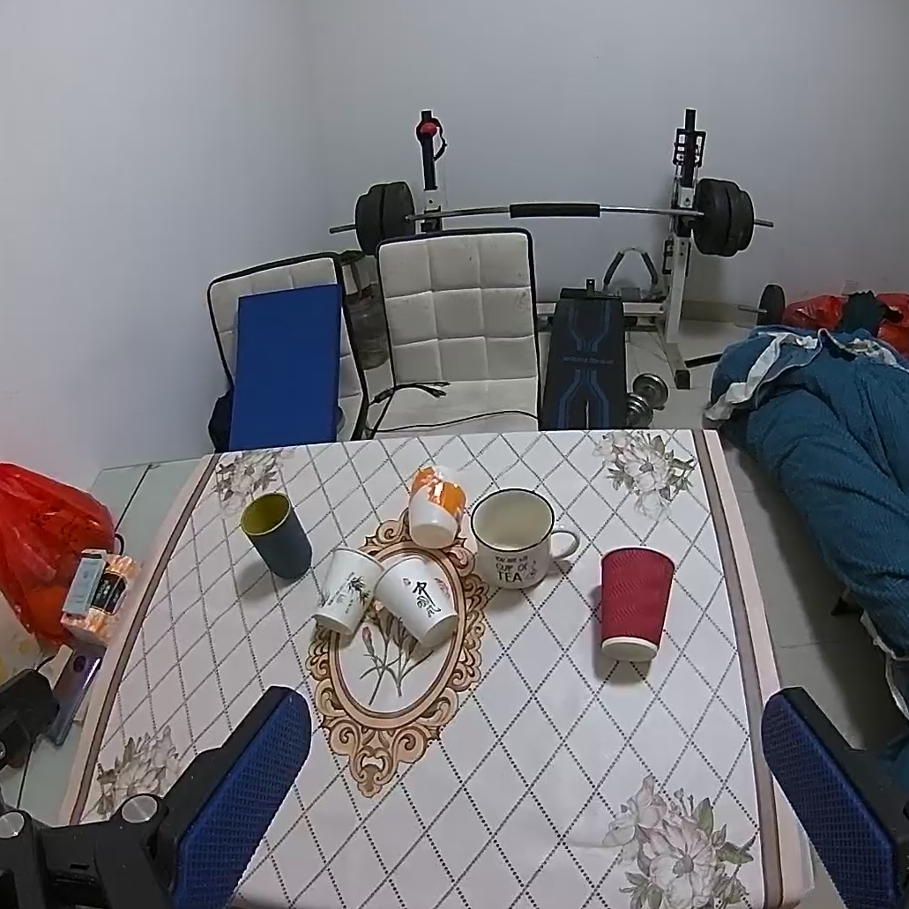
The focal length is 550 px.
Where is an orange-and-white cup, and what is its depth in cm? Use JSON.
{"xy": [435, 502], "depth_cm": 66.9}
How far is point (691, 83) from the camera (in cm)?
154.1
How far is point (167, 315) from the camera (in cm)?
103.5
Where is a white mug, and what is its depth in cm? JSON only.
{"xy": [518, 537], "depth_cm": 60.6}
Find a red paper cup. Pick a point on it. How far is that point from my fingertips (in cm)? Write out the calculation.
Where the fingertips would meet: at (539, 684), depth ≈ 12.9 cm
Red paper cup: at (631, 602), depth ≈ 56.9 cm
Ahead = object depth - fingertip depth = 56.9 - 12.9 = 44.0 cm
Right of the fingertips ≈ 10.2 cm
Down from the fingertips ≈ 3.6 cm
Straight-line distance = sqrt(ahead^2 + right^2 + down^2) = sqrt(44.0^2 + 10.2^2 + 3.6^2) = 45.3 cm
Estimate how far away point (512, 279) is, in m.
1.255
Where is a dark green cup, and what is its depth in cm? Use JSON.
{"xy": [275, 534], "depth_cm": 60.7}
